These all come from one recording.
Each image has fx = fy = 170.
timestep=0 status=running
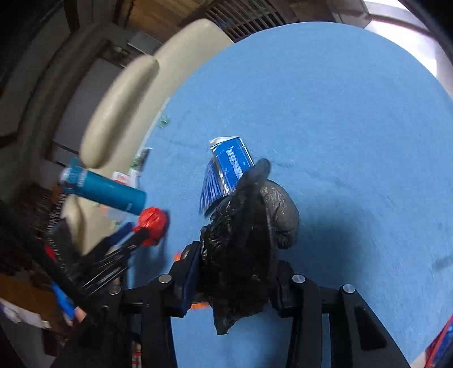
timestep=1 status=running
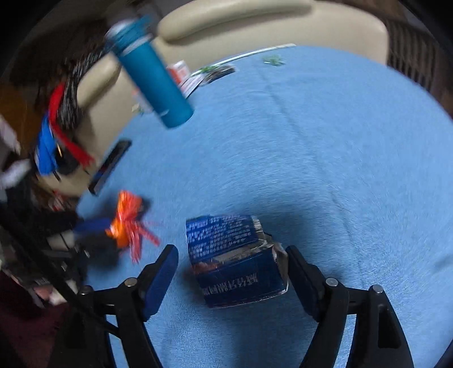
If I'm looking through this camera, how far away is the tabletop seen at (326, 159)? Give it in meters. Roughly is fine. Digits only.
0.16
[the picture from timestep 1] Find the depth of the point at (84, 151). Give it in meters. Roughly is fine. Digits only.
0.64
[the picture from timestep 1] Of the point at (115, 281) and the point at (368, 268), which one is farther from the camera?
point at (115, 281)
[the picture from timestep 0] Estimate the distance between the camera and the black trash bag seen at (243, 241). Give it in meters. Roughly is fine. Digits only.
0.09
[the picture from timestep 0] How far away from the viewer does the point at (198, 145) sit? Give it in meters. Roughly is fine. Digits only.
0.29
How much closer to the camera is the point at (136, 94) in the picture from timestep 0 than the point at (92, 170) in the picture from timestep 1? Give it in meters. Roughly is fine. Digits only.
0.20
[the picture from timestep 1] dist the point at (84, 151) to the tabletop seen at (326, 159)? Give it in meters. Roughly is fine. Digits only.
1.00
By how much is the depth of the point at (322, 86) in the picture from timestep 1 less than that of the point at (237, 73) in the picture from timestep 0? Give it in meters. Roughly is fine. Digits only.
0.08
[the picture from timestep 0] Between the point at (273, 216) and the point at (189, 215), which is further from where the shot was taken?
point at (189, 215)
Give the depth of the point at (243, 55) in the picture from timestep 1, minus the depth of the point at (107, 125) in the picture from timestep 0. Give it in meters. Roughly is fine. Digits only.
-0.10
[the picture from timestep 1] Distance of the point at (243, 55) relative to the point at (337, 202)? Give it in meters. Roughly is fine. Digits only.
0.50
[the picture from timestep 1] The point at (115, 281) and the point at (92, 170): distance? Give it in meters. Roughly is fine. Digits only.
0.83
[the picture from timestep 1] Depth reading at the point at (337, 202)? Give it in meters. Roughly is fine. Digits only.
0.14
